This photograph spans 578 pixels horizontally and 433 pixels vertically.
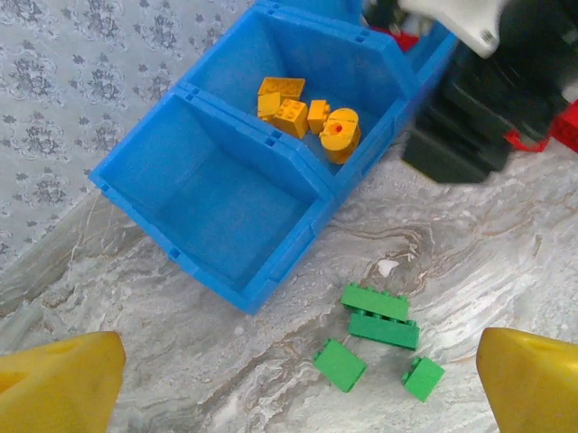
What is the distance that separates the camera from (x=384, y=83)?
0.403 m

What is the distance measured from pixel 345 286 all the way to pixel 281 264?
69 mm

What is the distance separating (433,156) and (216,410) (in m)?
0.332

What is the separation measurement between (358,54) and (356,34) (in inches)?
0.79

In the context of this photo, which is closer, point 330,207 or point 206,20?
point 330,207

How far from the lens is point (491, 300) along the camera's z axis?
1.124 ft

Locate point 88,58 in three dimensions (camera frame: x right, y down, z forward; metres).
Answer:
(-0.275, -0.214, 0.471)

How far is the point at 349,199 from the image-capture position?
431 mm

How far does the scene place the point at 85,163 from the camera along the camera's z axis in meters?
0.549

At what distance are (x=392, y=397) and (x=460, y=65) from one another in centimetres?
29.1

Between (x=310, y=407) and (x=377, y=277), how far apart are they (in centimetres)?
14.8

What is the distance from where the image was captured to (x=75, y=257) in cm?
51.4

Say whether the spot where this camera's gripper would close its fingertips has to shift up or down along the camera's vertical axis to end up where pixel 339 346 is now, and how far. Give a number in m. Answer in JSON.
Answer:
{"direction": "down", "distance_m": 0.088}

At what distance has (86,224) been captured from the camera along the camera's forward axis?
537mm

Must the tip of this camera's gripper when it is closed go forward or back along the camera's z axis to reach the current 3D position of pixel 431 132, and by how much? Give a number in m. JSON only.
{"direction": "forward", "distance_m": 0.116}

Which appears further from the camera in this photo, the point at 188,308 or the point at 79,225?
the point at 79,225

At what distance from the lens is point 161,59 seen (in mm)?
537

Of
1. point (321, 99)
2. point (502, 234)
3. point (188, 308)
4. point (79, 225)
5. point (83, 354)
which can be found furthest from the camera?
point (79, 225)

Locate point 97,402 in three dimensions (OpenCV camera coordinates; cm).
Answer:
(-4.6, 4.4, 8.3)

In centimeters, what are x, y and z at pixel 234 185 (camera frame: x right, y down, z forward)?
(-8.0, -4.3, 48.3)

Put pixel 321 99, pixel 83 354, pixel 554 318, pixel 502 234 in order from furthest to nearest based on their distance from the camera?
pixel 321 99
pixel 502 234
pixel 554 318
pixel 83 354

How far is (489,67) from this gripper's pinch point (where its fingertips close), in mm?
178

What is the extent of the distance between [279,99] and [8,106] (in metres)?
0.344

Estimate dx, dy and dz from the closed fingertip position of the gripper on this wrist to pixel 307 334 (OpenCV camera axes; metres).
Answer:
(0.014, 0.090, 0.285)

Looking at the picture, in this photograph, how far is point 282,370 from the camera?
370 millimetres

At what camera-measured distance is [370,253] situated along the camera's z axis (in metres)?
0.396

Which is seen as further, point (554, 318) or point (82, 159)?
point (82, 159)
